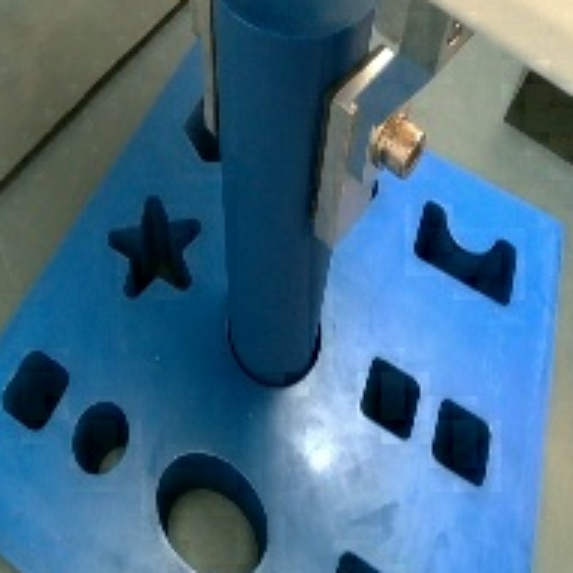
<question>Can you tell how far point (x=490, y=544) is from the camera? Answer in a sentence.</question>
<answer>Point (x=490, y=544) appears at a camera distance of 194 millimetres.</answer>
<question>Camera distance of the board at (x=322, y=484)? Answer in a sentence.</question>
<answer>The board at (x=322, y=484) lies at roughly 194 millimetres from the camera.</answer>
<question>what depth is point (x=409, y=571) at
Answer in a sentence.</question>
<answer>Relative to the camera, point (x=409, y=571) sits at a depth of 186 millimetres.</answer>
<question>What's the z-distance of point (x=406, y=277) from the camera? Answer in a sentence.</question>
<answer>Point (x=406, y=277) has a depth from the camera of 237 millimetres.</answer>
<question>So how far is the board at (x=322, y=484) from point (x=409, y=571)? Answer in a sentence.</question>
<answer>Going straight from the board at (x=322, y=484) to point (x=409, y=571) covers 40 millimetres.</answer>
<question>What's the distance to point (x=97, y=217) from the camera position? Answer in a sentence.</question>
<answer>From the lens, point (x=97, y=217) is about 228 millimetres away.</answer>
